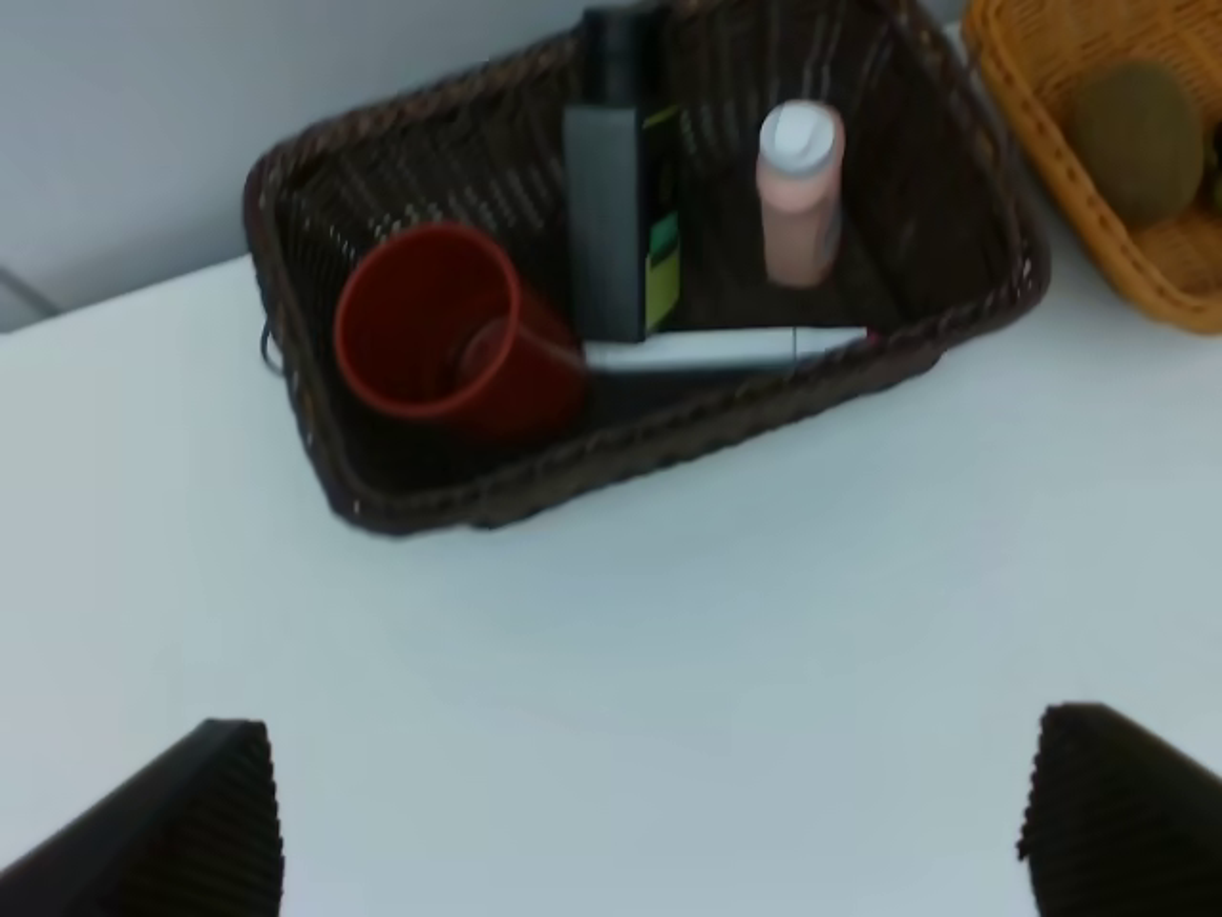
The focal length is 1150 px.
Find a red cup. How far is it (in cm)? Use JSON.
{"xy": [449, 344], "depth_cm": 52.5}
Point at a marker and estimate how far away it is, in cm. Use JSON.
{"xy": [726, 348], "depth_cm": 52.0}
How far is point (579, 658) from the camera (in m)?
0.508
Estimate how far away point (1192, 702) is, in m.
0.476
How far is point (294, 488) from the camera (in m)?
0.548
